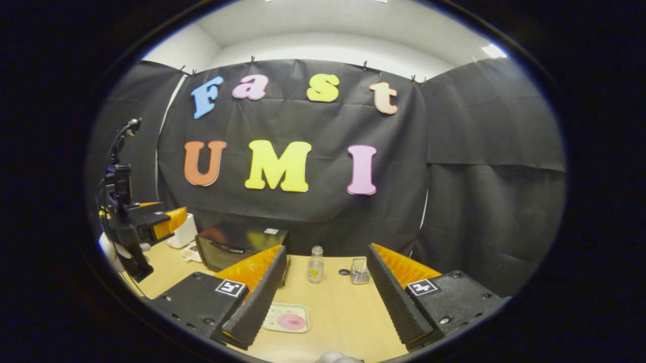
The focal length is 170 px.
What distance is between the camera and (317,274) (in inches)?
20.20

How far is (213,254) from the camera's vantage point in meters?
0.45

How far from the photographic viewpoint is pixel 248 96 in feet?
2.67

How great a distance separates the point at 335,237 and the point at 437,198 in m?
0.63

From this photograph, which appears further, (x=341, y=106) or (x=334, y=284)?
(x=341, y=106)

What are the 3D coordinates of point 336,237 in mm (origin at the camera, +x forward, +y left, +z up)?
(840, -76, -323)

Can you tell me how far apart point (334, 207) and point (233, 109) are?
3.098 ft

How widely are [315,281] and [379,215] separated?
0.53 m

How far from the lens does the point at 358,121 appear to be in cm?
84.5

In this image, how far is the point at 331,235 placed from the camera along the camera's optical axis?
2.753 feet

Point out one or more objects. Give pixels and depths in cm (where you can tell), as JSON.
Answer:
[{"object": "small dark lid", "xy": [343, 272], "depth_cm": 60.2}, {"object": "small pale tray", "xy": [285, 317]}]

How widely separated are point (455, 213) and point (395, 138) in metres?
0.58

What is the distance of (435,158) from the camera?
0.76m

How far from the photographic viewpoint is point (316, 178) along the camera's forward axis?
84.3 centimetres

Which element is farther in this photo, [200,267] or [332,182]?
[332,182]

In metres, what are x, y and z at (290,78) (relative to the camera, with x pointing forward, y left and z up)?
(0.822, 0.213, 0.805)

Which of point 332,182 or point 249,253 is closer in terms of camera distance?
point 249,253

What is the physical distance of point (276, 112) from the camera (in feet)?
2.74
